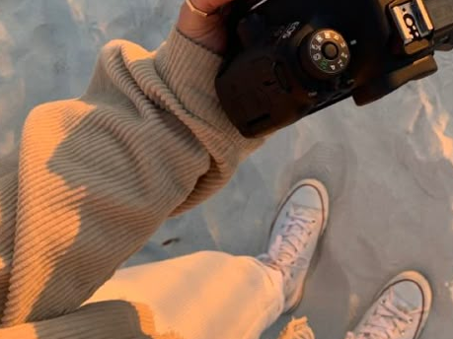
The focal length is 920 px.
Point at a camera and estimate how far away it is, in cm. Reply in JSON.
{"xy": [332, 18], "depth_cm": 48.5}
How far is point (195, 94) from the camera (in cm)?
50.9
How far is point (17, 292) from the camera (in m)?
0.464
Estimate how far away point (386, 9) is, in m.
0.478
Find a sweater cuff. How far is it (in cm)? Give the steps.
Location: (199, 86)
Edge pixels: (166, 39), (249, 155)
Size in pixels = √((249 - 166)² + (155 - 39)²) = 143 px
True size ≈ 7.9 cm
Distance from the camera = focal length · true size / size in pixels = 920 · 7.9 / 143 = 50.8 cm
